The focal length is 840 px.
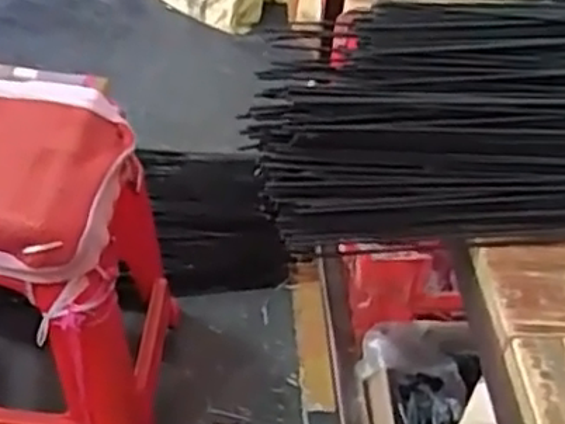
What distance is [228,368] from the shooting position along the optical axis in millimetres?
1344

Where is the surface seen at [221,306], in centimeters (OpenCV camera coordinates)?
(-10.7, 16.6, 145.4)

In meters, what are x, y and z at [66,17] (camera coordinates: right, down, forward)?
(-0.534, -0.479, 2.080)

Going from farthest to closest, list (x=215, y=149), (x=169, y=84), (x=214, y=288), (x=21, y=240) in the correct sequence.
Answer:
(x=169, y=84) > (x=215, y=149) > (x=214, y=288) > (x=21, y=240)

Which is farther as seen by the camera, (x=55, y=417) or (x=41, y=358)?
(x=41, y=358)

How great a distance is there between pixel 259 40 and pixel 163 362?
0.977m

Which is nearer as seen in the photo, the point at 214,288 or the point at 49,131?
the point at 49,131

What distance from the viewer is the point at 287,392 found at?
1.312 m

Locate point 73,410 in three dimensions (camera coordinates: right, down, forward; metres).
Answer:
(-0.274, 0.260, 1.068)

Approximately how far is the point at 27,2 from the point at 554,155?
182.2cm

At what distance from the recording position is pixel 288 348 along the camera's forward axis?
4.498 ft

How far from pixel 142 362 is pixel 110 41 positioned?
1012 millimetres

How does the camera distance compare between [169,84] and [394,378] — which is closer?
[394,378]

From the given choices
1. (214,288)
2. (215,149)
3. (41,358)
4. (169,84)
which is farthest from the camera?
(169,84)

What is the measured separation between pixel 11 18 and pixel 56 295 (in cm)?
130.8

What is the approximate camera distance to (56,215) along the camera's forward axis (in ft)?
2.954

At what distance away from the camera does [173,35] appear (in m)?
2.093

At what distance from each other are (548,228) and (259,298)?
0.994 m

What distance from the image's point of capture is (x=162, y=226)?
147.8cm

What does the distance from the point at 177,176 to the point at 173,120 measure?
0.237m

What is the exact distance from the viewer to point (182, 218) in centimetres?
149.2

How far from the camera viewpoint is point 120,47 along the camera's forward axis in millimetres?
2013

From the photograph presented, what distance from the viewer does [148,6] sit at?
216.9cm
